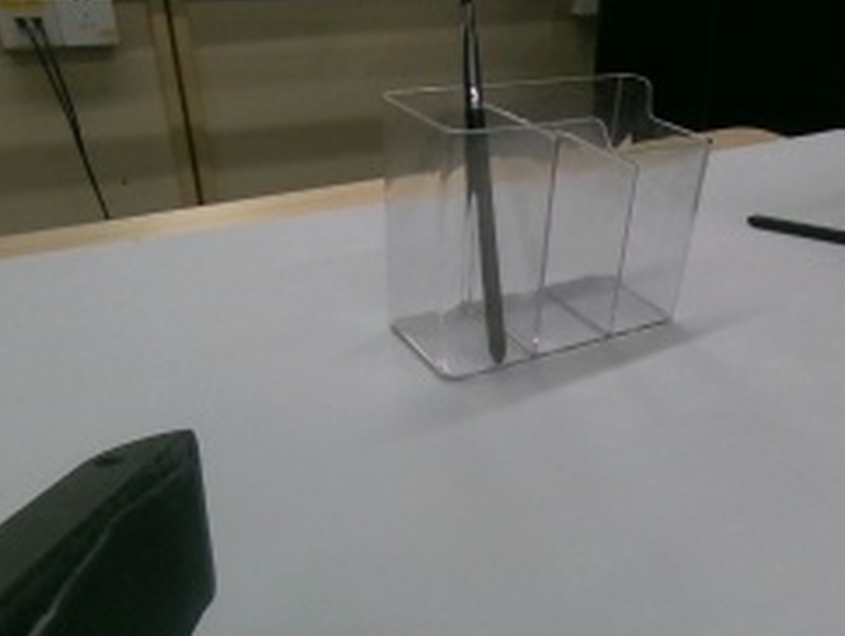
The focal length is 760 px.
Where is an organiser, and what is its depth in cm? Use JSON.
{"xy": [595, 169], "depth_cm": 28.8}
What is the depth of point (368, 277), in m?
0.39
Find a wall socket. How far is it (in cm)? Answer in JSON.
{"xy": [71, 33], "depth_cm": 120.0}
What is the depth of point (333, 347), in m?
0.33
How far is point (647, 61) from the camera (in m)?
1.41
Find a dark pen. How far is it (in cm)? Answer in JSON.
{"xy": [476, 141], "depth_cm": 25.5}
